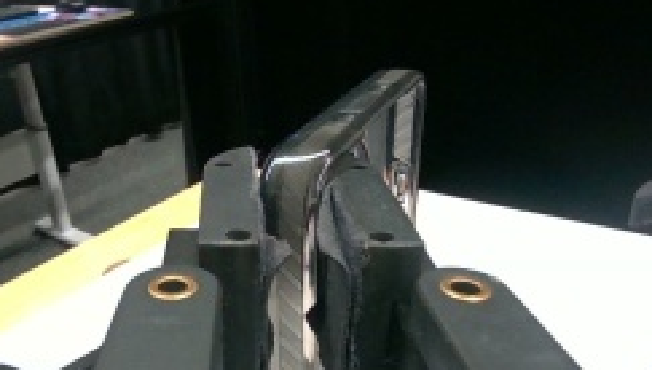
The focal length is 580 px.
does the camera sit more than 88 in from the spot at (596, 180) no
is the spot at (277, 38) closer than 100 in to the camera yes
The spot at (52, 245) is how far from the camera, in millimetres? 1809 mm
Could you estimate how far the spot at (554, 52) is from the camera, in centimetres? 115.4 cm
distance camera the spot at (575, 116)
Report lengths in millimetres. 1168 mm
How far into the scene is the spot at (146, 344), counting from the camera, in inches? 2.5 in
